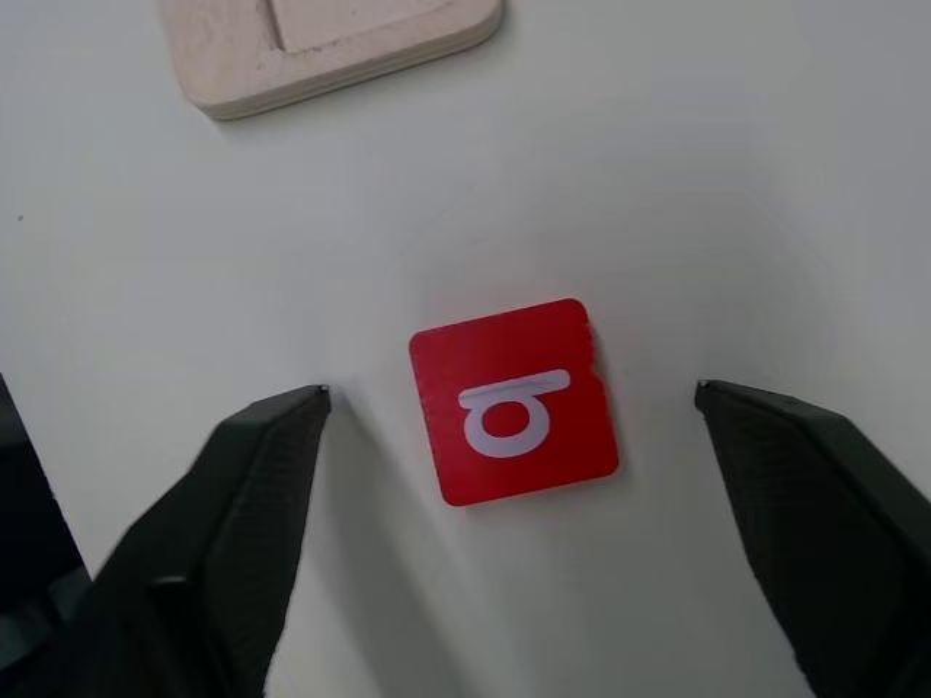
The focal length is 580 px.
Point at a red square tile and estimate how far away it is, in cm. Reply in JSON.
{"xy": [512, 391], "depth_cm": 10.4}
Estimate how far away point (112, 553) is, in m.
0.06
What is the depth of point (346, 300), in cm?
11.5
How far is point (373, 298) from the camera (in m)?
0.12
